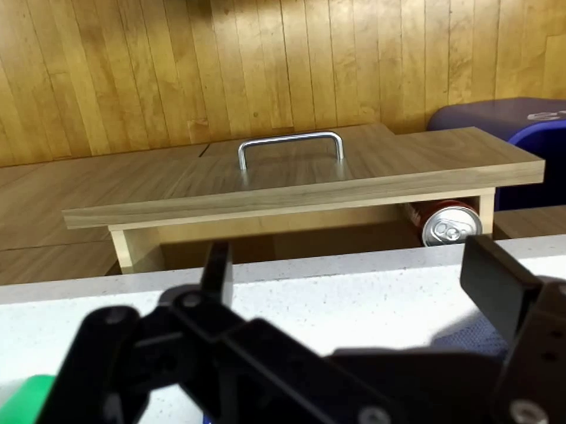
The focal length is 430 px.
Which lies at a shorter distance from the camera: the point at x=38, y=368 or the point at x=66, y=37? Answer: the point at x=38, y=368
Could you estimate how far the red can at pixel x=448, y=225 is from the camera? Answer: 421 mm
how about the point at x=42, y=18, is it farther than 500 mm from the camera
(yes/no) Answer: yes
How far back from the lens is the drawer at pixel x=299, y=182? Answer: 399 mm
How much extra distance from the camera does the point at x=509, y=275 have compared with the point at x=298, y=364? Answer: 48 mm
